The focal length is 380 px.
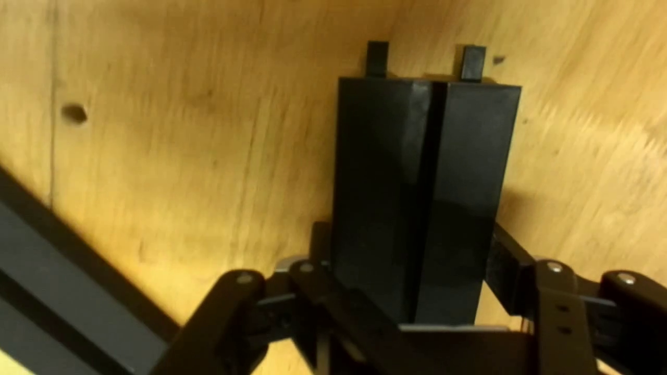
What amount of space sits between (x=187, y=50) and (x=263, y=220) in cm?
7.5

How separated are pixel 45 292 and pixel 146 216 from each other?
0.054m

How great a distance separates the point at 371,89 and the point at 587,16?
0.085 meters

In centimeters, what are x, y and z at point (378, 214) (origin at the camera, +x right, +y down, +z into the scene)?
(1.8, 1.0, 15.3)

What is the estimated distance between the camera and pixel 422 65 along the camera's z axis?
0.480 feet

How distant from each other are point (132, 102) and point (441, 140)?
0.396 feet

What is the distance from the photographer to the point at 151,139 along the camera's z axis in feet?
0.513

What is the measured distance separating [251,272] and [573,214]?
5.64 inches

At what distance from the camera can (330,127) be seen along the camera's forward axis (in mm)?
155

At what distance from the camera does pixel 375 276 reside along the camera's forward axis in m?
0.162

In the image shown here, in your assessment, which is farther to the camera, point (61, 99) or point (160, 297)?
point (160, 297)

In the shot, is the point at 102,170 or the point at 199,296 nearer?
the point at 102,170

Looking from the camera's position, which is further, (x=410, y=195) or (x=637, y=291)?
(x=410, y=195)

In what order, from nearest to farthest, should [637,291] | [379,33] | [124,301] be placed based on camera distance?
[637,291]
[379,33]
[124,301]

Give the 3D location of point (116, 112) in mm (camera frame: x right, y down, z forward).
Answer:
(-87, -31, 152)

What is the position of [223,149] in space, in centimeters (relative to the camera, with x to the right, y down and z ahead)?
(-4.6, -1.7, 15.8)

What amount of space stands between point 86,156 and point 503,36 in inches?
6.78

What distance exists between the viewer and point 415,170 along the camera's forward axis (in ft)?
0.484

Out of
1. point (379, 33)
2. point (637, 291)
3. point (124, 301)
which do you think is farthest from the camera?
point (124, 301)

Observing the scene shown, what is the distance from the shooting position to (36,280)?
0.165 m

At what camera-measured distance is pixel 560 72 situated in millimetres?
148

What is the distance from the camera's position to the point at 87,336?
0.177 m

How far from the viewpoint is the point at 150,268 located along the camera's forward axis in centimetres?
17.9
